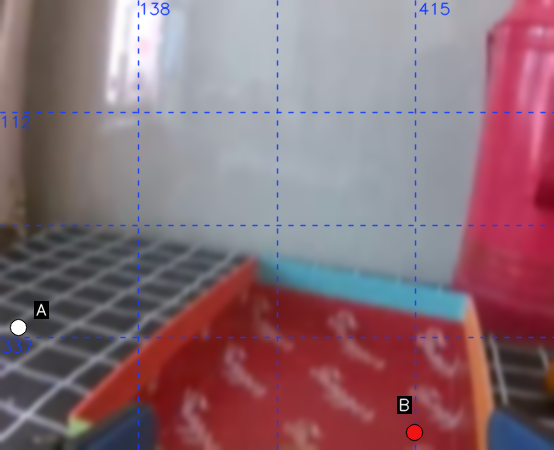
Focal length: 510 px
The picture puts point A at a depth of 14.0 inches.
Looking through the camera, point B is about 10.7 inches away.
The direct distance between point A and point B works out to 11.7 inches.
